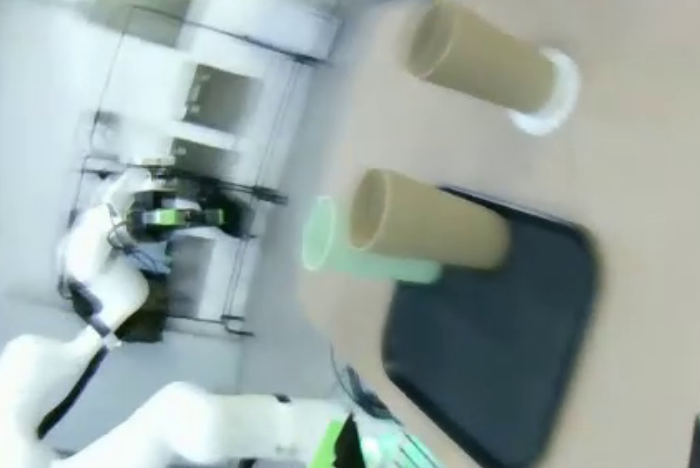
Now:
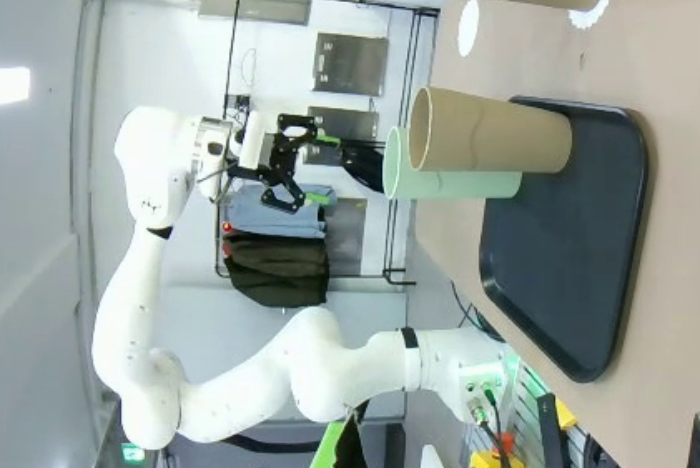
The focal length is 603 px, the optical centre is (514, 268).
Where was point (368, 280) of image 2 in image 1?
[205, 324]
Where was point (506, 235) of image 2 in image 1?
[419, 322]
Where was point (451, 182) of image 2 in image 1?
[375, 262]
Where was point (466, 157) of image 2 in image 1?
[411, 247]
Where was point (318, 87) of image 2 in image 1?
[187, 118]
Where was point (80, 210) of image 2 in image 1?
out of view
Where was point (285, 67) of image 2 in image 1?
[156, 91]
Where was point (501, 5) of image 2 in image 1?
[433, 87]
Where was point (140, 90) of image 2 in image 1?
[12, 88]
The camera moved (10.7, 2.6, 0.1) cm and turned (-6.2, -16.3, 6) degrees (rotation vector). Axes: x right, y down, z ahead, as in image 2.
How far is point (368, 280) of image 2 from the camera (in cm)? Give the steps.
Match in image 1: (205, 324)
Lens distortion: too large to triangulate
Depth ≈ 452.3 cm
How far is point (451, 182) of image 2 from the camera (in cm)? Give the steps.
Match in image 1: (375, 262)
Lens distortion: small
Corrected for the turn = (375, 262) rotated by (6.2, 16.3, -6) degrees = (545, 202)
Disparity in x = 545 - 451 = 94 px
Pixels from centre = 545 - 514 = 31 px
Depth = (focal length * move right - pixels from centre * move ahead) / disparity = (603 * 10.7 - 31 * 0.1) / 94 = (6452.1 - 3.1) / 94 = 6449 / 94 = 68.6 cm
